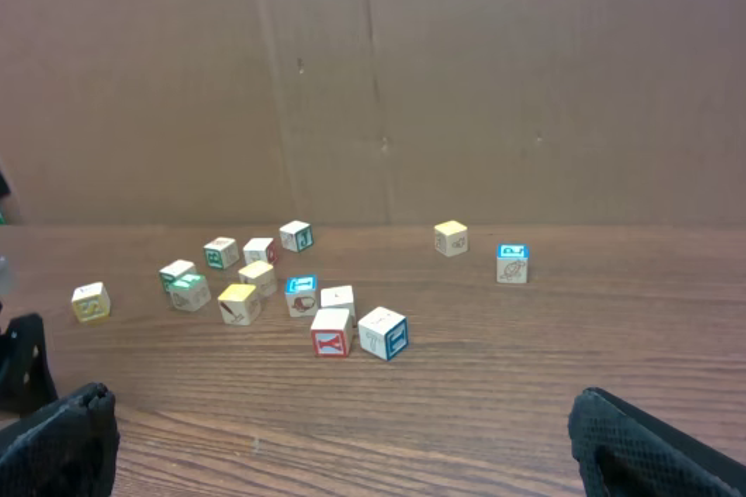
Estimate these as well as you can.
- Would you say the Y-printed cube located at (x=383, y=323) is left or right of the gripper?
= right
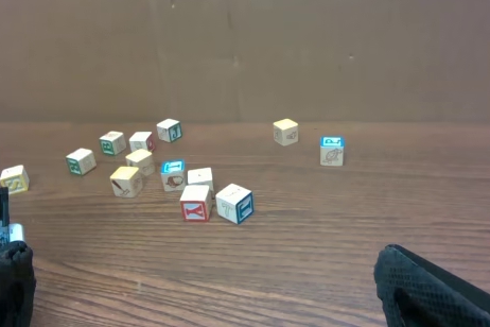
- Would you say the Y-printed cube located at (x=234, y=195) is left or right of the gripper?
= right
